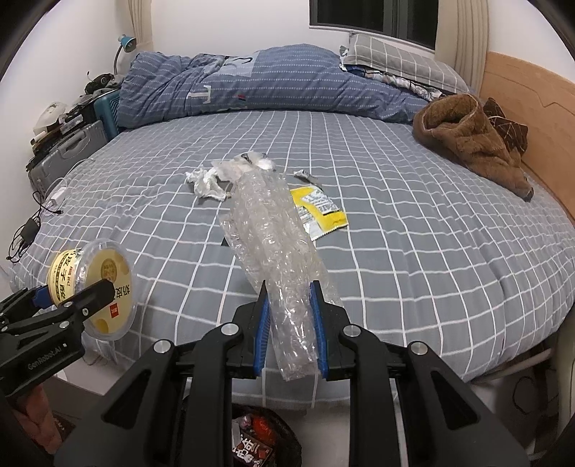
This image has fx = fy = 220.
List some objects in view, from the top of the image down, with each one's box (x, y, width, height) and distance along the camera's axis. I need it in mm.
1. gray plaid pillow: [343, 33, 131, 60], 681 mm
2. blue quilt: [118, 44, 309, 84], 715 mm
3. crumpled white tissue: [185, 165, 42, 37], 339 mm
4. yellow snack packet: [290, 185, 58, 56], 306 mm

